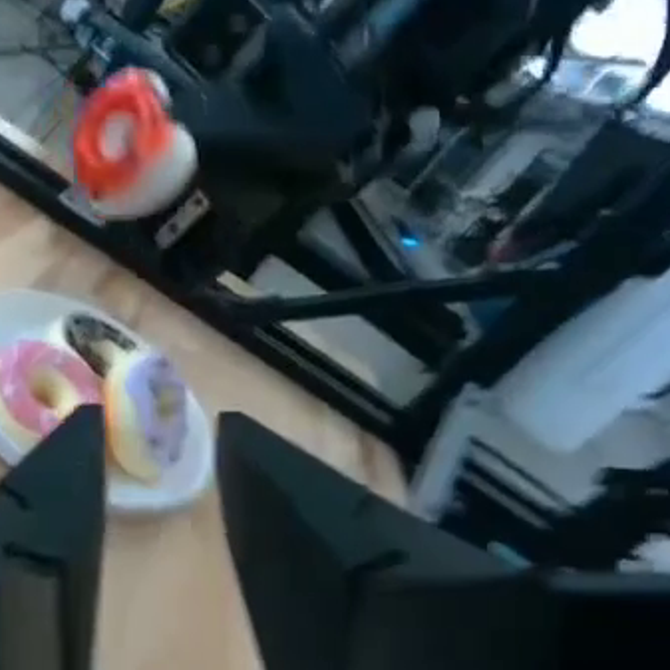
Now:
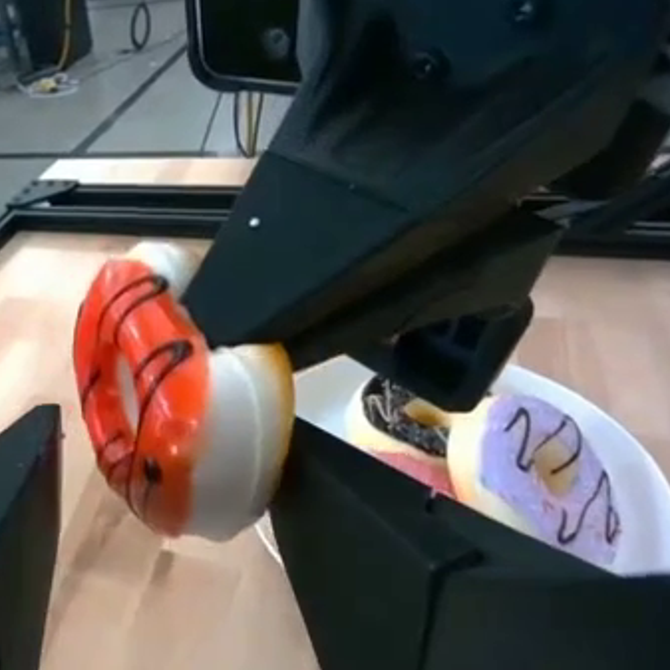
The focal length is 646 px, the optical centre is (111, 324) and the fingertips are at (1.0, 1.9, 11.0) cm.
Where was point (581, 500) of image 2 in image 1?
[172, 430]
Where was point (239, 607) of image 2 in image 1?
out of view
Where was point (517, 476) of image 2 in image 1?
[148, 395]
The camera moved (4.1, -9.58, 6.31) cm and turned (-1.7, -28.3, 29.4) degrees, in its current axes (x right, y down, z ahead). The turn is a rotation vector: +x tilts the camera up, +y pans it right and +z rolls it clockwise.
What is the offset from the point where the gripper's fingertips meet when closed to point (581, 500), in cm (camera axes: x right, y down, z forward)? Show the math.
Same point in image 1: (172, 430)
Lens distortion: small
Corrected for the turn = (172, 430) rotated by (1.7, 28.3, -29.4) degrees = (578, 285)
Parallax in y = 285 - 500 = -215 px
Pixels from centre = 285 - 324 = -39 px
Depth = (focal length × move down - pixels from centre × move ahead) / parallax = (646 × (-9.58) - (-39) × 6.31) / (-215) = (-6188.68 - (-246.09)) / (-215) = -5942.59 / (-215) = 27.6 cm
Right of the camera ≈ 20.4 cm
Down from the camera ≈ 7.6 cm
Offset = (right, down, depth) - fingertips = (20.4, 7.6, 27.6) - (1.0, 1.9, 11.0) = (19.4, 5.7, 16.6) cm
If I closed now, would that point be between the fingertips? no
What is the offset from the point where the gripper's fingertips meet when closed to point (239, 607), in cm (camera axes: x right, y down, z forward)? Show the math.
Same point in image 1: out of view, so can't triangulate
Depth by eye ≈ 30.7 cm
Right of the camera ≈ 6.1 cm
Down from the camera ≈ 13.6 cm
Offset = (right, down, depth) - fingertips = (6.1, 13.6, 30.7) - (1.0, 1.9, 11.0) = (5.1, 11.7, 19.7) cm
If I closed now, would that point be between the fingertips? no
